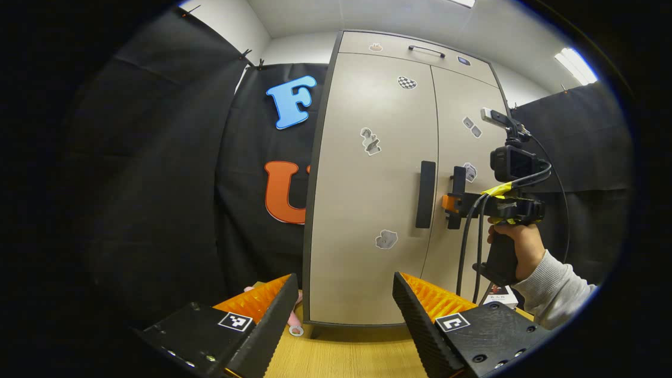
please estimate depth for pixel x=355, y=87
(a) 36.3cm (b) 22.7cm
a
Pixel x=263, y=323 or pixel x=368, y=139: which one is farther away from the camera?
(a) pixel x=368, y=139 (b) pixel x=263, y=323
a
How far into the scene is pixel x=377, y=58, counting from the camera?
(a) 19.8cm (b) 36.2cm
b
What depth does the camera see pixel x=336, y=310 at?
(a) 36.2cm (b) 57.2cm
a
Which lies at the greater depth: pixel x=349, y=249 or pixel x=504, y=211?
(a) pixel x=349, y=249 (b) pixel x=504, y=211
a
